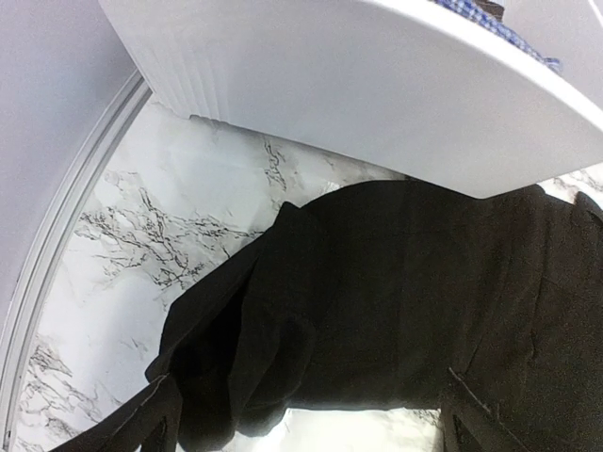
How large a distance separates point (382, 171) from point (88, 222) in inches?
9.45

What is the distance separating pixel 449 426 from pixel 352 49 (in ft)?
0.468

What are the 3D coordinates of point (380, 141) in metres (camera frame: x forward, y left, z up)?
(0.193, -0.046, 0.057)

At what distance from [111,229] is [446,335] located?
27.2 centimetres

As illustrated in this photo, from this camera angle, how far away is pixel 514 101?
108 millimetres

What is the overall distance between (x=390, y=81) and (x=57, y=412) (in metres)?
0.316

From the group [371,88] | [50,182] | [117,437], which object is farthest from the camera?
[50,182]

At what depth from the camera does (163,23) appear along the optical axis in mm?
116

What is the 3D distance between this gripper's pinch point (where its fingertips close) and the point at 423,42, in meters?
0.127

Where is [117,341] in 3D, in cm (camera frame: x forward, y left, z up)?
(19.2, 13.7, -7.8)

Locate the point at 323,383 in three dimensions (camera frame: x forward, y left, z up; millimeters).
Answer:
(206, -11, -106)

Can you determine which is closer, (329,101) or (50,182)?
(329,101)

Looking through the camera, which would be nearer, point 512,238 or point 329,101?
point 329,101

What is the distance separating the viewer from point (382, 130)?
17.9cm

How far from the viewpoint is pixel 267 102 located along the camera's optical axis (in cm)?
17.7

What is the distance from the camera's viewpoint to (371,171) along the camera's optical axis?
0.833ft

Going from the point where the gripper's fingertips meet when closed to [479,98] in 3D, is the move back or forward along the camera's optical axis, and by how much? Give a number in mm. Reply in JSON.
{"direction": "forward", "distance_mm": 25}

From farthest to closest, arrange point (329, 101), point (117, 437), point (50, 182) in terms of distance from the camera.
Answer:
point (50, 182)
point (329, 101)
point (117, 437)

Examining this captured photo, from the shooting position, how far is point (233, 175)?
233mm

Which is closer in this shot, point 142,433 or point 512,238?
point 142,433

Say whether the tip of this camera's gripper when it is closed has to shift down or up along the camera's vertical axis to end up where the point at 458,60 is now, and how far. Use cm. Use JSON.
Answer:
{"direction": "up", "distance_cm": 11.7}

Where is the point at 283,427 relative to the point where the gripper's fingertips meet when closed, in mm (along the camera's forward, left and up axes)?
(106, 18, -87)

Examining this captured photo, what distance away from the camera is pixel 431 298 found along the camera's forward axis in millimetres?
231

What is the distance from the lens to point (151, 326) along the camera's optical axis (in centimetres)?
19.9

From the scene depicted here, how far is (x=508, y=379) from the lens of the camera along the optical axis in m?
0.229

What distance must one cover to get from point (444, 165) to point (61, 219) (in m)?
0.292

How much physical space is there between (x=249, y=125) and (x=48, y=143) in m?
0.156
